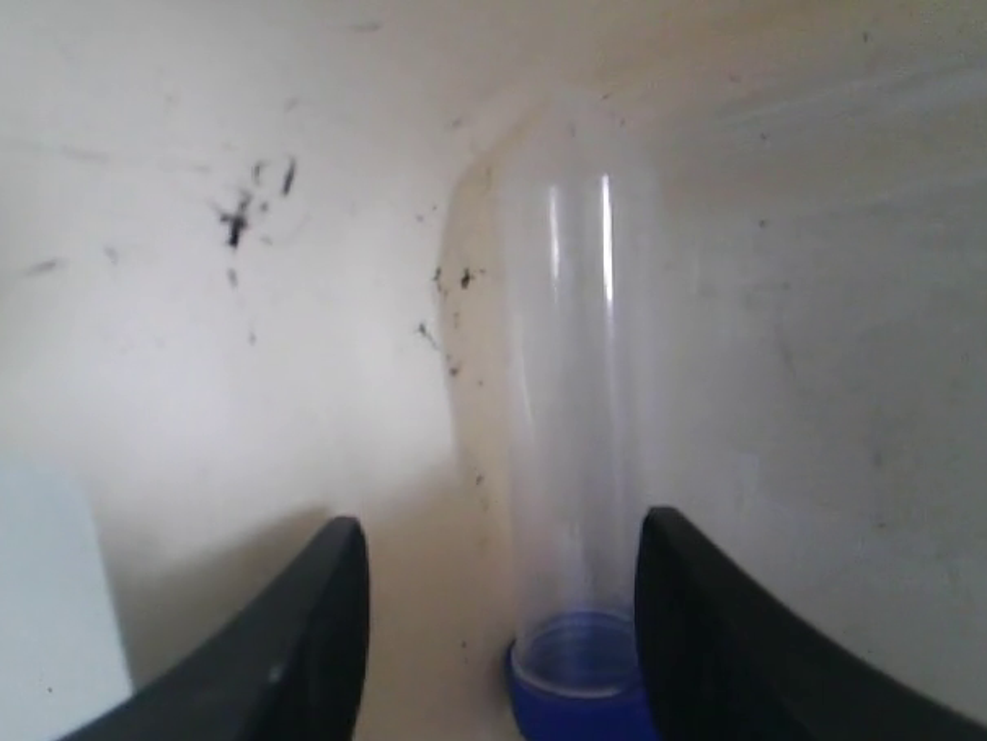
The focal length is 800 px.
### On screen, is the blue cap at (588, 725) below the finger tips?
Yes

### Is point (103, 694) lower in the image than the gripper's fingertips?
Yes

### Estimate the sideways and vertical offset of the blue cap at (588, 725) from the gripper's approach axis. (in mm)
Right: 16 millimetres, then down: 37 millimetres

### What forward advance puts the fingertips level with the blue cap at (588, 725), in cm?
About 0.8 centimetres

